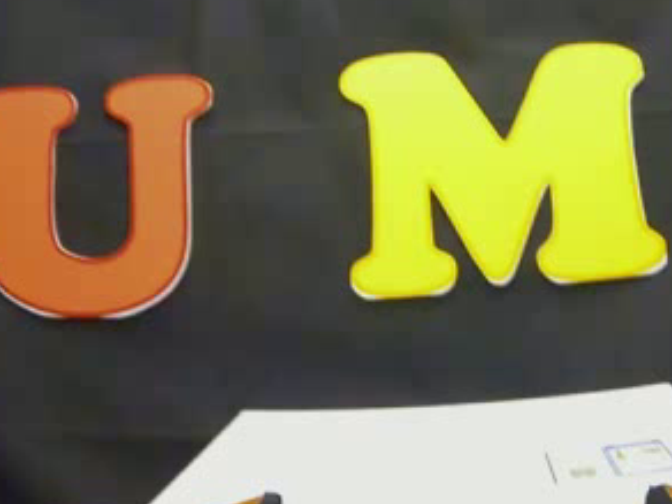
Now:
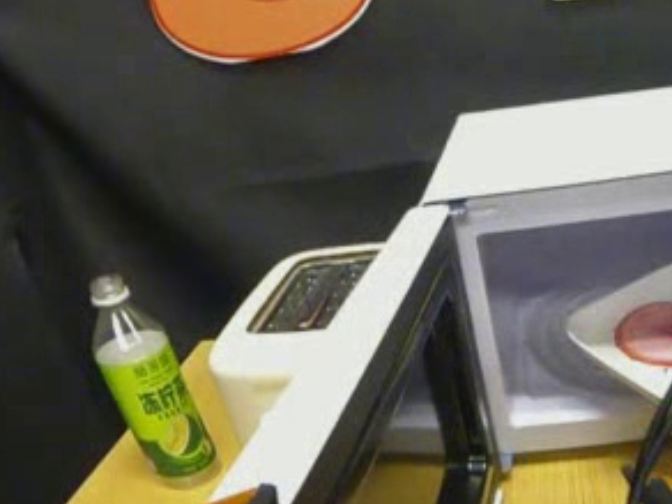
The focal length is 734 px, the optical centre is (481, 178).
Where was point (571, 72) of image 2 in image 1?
[376, 369]
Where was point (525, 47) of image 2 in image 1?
[332, 339]
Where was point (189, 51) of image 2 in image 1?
[8, 296]
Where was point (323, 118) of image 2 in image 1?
[123, 383]
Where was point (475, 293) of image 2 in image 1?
out of view
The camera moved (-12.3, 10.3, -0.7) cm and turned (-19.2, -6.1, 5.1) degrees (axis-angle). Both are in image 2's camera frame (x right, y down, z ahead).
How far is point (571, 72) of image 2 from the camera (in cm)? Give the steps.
Match in image 1: (376, 369)
Lens distortion: too large to triangulate
Depth by eye ~ 79.5 cm
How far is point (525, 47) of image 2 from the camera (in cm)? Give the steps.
Match in image 1: (332, 339)
Lens distortion: too large to triangulate
Depth by eye ~ 78.5 cm
